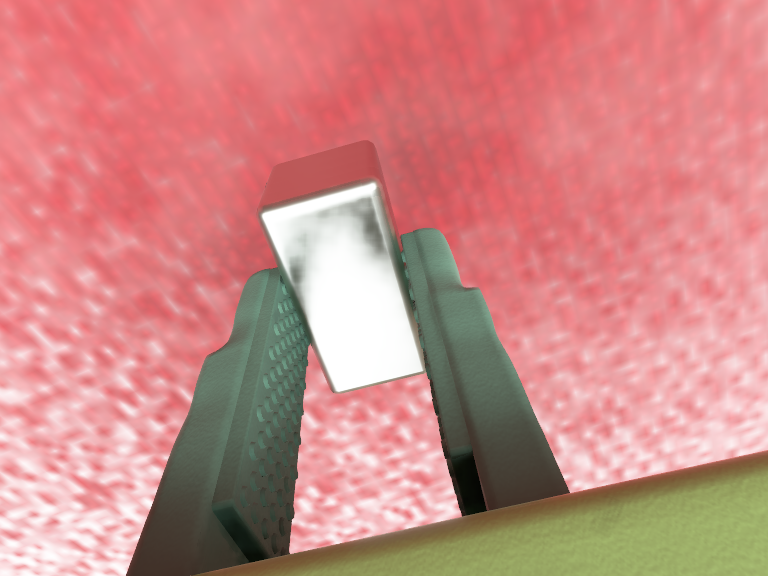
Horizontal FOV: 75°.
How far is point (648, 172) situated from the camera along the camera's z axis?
0.205 metres

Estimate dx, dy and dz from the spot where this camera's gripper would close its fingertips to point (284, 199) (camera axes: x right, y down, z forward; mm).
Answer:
(-13, -12, -33)

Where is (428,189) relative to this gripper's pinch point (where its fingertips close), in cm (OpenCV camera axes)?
(2.7, -3.2, 5.7)

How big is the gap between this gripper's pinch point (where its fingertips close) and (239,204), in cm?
7.8

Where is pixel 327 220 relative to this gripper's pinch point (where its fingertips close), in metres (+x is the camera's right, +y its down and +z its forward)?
(-0.004, -0.007, -0.032)

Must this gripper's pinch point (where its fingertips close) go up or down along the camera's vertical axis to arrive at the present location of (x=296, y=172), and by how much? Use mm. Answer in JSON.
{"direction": "up", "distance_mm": 21}

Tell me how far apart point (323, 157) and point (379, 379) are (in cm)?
6.2

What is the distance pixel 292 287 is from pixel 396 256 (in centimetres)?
2.6

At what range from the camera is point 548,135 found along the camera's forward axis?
19.5 centimetres

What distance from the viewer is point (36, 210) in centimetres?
19.7

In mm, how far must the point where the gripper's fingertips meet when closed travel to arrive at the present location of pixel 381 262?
27

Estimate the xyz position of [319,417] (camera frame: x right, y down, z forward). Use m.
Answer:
(-0.034, 0.068, 0.265)

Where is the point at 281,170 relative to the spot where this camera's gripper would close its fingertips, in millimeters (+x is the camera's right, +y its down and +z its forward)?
(-18, -23, -14)

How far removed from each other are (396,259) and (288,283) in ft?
0.088

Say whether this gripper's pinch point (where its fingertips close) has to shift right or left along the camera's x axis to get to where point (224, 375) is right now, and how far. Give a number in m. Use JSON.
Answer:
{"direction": "left", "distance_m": 0.021}

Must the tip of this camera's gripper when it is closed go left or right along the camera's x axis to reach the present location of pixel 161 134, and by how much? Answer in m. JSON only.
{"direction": "left", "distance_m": 0.073}

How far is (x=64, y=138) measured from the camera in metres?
0.183

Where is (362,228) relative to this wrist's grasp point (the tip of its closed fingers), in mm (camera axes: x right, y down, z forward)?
(4, -6, -30)

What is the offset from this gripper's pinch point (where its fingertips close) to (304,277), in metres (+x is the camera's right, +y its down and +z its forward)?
(-0.010, 0.005, -0.025)

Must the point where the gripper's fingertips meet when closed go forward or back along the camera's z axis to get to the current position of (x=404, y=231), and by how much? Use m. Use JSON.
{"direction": "forward", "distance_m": 0.066}
